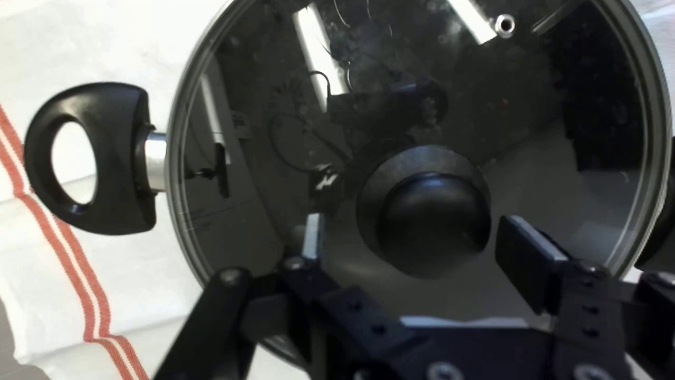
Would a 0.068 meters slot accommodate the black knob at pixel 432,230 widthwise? Yes
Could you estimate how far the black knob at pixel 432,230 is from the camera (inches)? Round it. Estimated at 6 inches.
